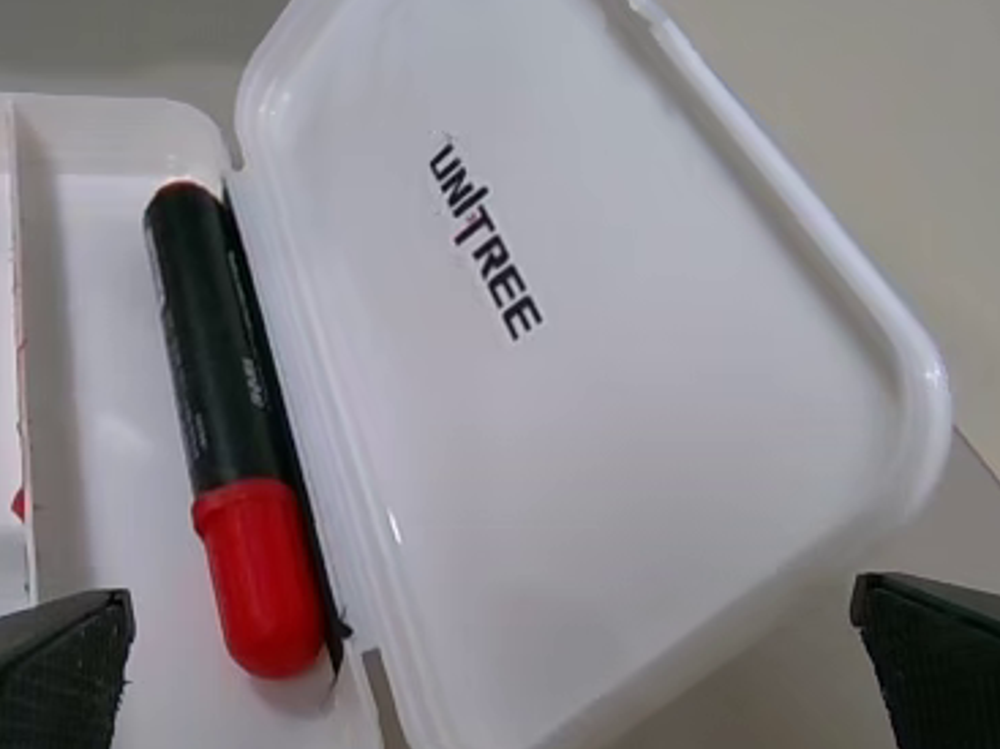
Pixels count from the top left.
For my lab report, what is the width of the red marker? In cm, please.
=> roughly 1.7 cm
